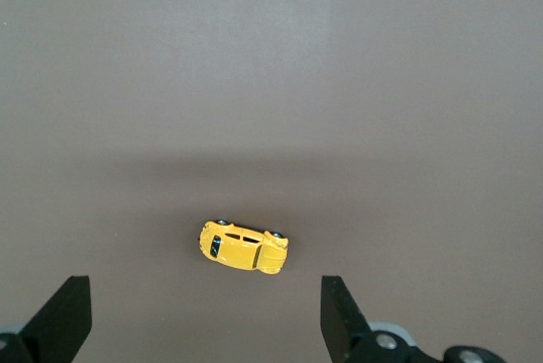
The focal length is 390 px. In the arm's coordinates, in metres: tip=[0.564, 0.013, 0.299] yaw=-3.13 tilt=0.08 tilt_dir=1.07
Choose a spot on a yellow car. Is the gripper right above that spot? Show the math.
Yellow car: at (238, 247)
Going straight down, the gripper lands at: (232, 147)
Error right in the picture ≈ 0.006 m
Error up in the picture ≈ -0.108 m
Picture right, in the arm's axes = (cos(yaw), sin(yaw)) = (cos(-3.13), sin(-3.13)) = (-1.000, -0.012)
Picture up, in the arm's axes = (-sin(yaw), cos(yaw)) = (0.012, -1.000)
Move = error right × picture right + error up × picture up = 0.006 × (-1.000, -0.012) + (-0.108) × (0.012, -1.000) = (-0.007, 0.108) m
New position = tip + move = (0.564, 0.013) + (-0.007, 0.108) = (0.557, 0.121) m
Distance to move = √((-0.007)² + 0.108²) = 0.108 m
Lined up (within 0.02 m)? 0.108 ≥ 0.02, so no
